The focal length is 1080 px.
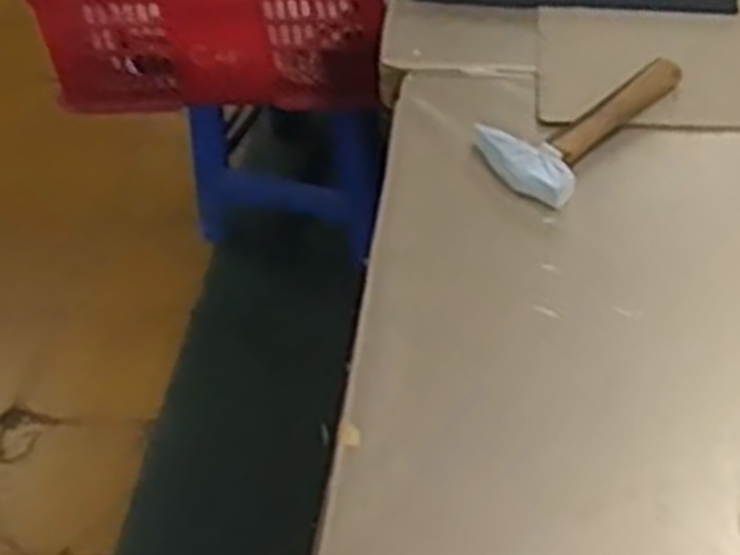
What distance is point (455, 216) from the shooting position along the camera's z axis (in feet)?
2.577

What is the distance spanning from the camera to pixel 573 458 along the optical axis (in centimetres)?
62.9

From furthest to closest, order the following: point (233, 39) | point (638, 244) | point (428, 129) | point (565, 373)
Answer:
point (233, 39)
point (428, 129)
point (638, 244)
point (565, 373)

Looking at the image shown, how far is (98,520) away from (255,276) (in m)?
0.399

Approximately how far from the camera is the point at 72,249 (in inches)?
73.09

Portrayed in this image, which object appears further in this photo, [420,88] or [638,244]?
[420,88]

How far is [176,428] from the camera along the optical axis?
61.93 inches

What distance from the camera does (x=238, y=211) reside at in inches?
69.39

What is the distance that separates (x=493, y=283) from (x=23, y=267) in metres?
1.279

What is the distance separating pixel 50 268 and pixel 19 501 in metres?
0.435

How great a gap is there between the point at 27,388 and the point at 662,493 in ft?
4.238

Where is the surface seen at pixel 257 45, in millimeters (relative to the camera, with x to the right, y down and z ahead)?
(-124, -269, 1271)

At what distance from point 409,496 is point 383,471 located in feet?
0.082

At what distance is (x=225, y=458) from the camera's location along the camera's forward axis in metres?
1.509

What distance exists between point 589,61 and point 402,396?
36.7cm

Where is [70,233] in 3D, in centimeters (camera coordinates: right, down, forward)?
(-46.5, -8.1, 188.8)

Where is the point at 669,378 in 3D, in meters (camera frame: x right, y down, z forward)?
(0.185, 0.063, 0.658)

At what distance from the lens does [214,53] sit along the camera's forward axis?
128.6cm

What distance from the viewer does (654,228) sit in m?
0.751

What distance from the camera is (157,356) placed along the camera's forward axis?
1735 millimetres

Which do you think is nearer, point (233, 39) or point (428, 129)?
point (428, 129)

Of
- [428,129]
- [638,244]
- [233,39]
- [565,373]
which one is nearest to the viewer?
[565,373]

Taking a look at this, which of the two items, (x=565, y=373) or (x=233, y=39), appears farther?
(x=233, y=39)
